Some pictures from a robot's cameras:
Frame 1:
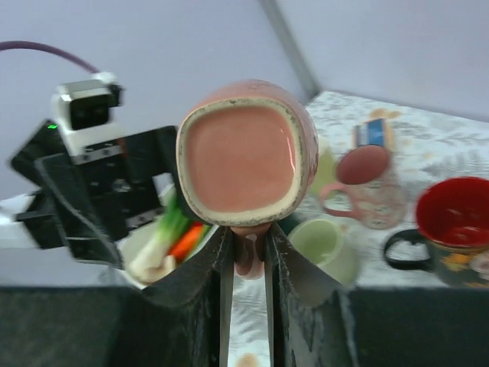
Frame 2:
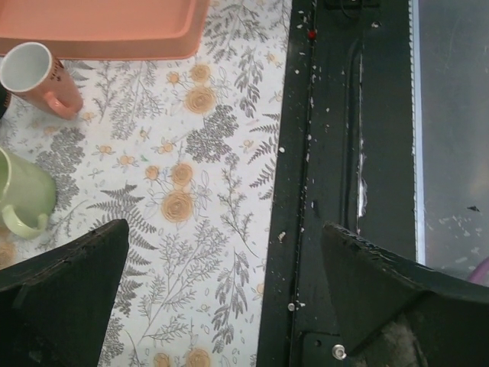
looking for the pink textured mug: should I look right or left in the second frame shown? left
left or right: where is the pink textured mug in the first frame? right
